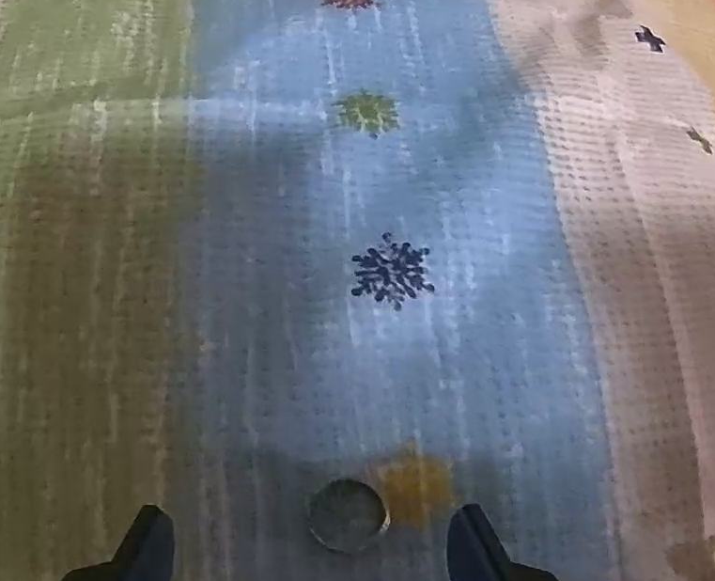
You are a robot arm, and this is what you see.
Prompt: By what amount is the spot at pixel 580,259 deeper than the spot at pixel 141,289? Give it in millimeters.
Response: ~25mm

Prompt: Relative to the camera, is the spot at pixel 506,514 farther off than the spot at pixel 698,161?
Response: no

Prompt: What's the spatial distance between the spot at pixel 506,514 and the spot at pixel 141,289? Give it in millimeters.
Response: ~111mm

